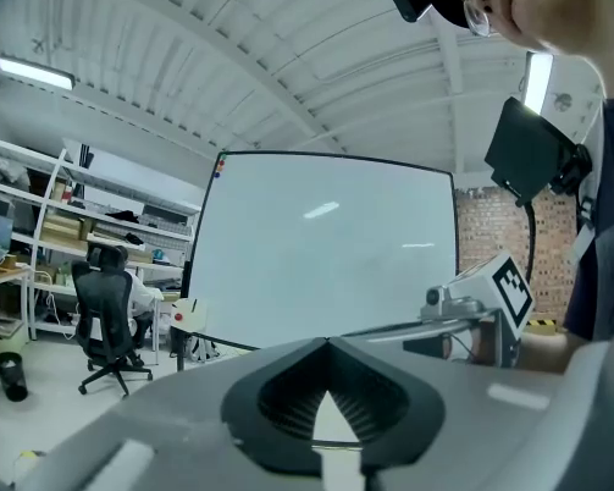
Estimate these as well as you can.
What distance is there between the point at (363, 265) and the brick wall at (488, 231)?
~2.113 m
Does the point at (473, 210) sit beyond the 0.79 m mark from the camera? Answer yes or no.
Yes
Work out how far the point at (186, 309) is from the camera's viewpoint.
~0.648 m
